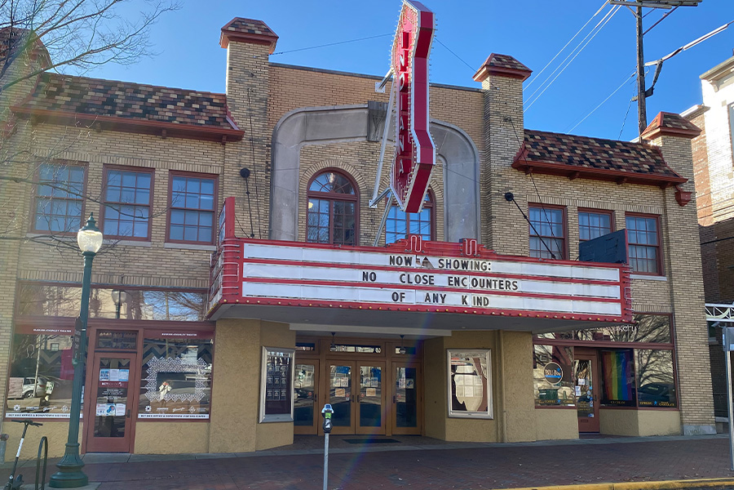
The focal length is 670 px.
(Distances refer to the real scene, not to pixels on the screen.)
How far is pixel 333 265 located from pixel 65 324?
248 inches

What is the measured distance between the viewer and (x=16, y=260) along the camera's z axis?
48.6ft

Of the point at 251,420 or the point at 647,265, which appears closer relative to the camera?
the point at 251,420

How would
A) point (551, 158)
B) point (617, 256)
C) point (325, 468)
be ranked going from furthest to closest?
point (551, 158)
point (617, 256)
point (325, 468)

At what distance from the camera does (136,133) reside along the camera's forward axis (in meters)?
16.2

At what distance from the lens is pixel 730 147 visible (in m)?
24.5

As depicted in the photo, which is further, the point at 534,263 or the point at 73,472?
the point at 534,263

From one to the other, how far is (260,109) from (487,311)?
7.75m

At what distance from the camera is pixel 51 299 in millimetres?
14930

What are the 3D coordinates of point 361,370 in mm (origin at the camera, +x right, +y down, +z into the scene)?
(-149, 3520, 18750)

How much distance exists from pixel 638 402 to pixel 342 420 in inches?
330

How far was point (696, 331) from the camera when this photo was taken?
64.5 feet

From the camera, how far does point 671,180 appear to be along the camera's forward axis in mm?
19969

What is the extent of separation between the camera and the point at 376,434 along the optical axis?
1855 cm

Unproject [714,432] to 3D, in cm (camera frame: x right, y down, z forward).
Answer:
(997, 538, 1916)

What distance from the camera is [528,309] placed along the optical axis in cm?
1462

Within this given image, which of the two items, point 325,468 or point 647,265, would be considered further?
point 647,265

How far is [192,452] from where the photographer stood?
15.1m

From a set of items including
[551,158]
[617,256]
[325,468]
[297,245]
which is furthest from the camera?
[551,158]

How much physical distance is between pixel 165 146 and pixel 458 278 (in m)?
7.87

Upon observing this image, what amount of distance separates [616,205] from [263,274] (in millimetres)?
11725

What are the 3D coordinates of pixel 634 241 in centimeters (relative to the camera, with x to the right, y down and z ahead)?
(799, -11, 1995)

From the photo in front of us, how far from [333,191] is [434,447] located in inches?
276
